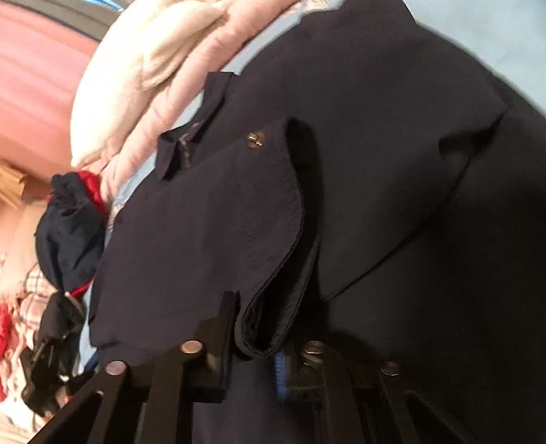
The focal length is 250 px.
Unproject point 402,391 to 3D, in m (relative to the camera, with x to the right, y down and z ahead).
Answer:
(0.044, 0.054, 0.061)

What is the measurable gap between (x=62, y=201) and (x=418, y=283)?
2.416ft

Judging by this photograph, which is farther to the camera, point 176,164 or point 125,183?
point 125,183

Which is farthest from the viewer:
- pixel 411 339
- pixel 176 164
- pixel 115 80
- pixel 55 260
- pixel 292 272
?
pixel 55 260

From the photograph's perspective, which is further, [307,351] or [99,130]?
[99,130]

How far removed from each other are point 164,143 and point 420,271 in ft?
1.230

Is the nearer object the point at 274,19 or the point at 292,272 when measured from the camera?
the point at 292,272

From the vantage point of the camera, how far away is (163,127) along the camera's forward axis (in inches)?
18.36

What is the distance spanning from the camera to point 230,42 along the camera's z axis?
368mm

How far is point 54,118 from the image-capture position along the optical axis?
0.879 m

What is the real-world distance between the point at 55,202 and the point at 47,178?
1.006 meters

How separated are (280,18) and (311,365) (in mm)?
459

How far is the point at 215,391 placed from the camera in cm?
7.1

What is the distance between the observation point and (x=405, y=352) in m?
0.081

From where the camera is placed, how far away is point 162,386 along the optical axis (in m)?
0.063

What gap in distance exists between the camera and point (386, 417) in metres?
0.056

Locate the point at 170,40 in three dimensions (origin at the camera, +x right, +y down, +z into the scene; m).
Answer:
(-0.179, -0.335, 0.344)

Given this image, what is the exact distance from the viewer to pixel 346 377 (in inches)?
2.85

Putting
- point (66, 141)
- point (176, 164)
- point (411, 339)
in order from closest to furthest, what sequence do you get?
point (411, 339) → point (176, 164) → point (66, 141)

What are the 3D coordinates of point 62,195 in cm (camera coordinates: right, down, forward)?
(-56.2, -8.1, 50.1)

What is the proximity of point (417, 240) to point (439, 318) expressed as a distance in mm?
33

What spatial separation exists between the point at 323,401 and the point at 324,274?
0.186ft

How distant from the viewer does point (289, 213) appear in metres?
0.109
